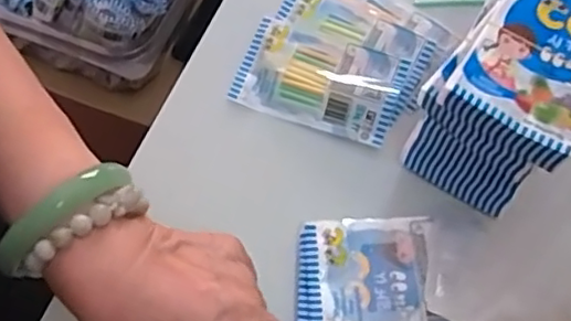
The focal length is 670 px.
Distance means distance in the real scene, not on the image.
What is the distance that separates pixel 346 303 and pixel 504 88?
0.14 m

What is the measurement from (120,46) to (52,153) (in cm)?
27.5

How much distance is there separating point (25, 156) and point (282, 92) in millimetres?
176

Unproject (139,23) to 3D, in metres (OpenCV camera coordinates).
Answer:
(-0.126, -0.118, 0.574)

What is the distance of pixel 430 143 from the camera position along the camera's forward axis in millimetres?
403

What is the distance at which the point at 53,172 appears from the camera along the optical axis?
0.32 metres

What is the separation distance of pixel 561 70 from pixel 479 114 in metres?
0.05

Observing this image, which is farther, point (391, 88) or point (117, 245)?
point (391, 88)

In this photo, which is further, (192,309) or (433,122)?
(433,122)

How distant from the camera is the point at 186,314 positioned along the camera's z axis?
0.998 feet

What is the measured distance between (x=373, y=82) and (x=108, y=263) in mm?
207

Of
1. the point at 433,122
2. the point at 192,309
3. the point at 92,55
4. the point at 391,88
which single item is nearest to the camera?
the point at 192,309

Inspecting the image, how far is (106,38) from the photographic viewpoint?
1.893 ft

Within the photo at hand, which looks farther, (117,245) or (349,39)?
(349,39)

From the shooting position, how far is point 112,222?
314mm

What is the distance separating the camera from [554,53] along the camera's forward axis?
36.0 cm

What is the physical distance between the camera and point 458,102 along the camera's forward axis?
34.9 centimetres

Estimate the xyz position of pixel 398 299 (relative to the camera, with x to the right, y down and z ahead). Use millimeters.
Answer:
(62, 77, 379)

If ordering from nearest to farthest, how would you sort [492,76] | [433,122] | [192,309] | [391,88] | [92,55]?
1. [192,309]
2. [492,76]
3. [433,122]
4. [391,88]
5. [92,55]

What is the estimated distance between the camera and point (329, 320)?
1.224 ft

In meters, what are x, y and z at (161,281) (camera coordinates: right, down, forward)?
(-0.057, 0.056, 0.310)

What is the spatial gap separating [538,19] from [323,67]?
13.2cm

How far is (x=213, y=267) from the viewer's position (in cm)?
32.9
